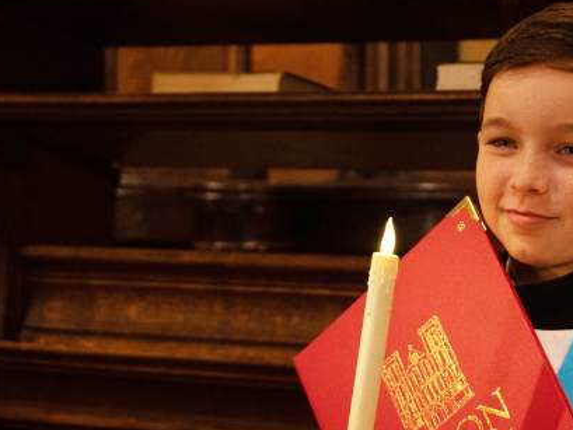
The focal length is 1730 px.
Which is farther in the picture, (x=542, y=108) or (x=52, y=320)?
(x=52, y=320)

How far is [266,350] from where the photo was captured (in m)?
3.06

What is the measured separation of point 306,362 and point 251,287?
59.4 inches

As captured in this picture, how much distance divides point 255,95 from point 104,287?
58cm

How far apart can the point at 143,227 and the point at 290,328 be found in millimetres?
2264

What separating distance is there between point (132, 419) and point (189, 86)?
635 mm

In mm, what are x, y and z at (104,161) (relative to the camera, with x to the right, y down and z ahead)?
(-366, -108, 3540)

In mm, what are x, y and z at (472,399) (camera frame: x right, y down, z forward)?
(159, 158, 1469)

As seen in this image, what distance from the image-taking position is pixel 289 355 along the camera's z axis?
3.02 metres

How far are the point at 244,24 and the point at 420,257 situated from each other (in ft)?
6.07

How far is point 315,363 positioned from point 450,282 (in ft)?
0.54

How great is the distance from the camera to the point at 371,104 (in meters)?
2.81

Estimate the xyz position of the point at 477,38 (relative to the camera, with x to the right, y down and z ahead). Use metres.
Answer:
(0.37, -0.34, 3.31)

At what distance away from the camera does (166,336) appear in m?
3.21

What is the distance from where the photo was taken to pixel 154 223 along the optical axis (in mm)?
5300

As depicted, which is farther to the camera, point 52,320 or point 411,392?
point 52,320

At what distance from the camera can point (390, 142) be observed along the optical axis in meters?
3.37

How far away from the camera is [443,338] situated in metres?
1.50

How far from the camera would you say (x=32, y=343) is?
325 centimetres

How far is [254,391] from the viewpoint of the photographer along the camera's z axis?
9.80ft

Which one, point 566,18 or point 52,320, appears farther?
point 52,320
